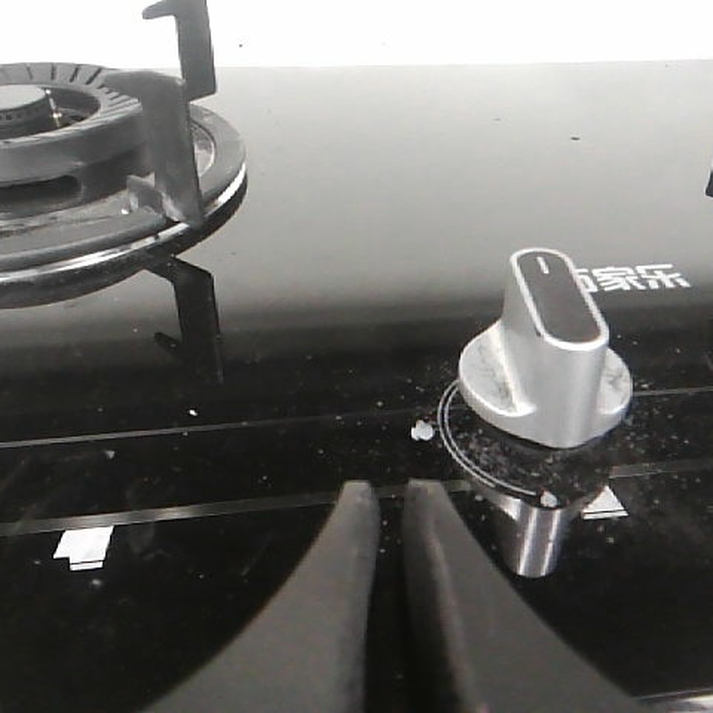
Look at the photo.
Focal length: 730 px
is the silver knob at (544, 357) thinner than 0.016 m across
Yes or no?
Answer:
no
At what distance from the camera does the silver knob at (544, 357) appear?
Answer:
approximately 0.158 m
